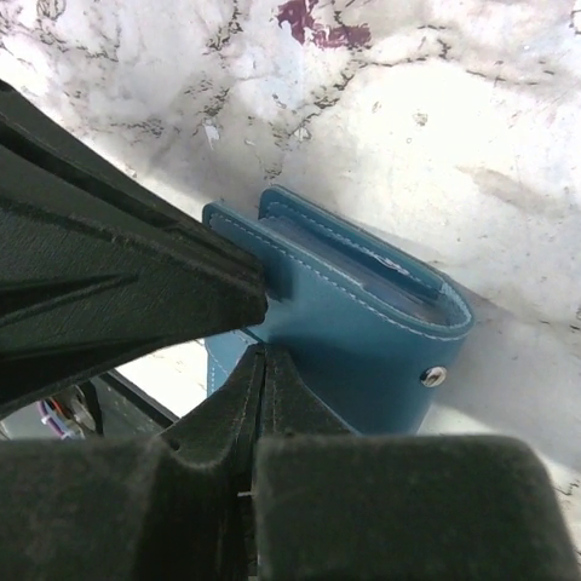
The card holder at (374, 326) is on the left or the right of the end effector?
Right.
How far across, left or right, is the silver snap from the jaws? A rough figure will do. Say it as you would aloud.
Four centimetres right.
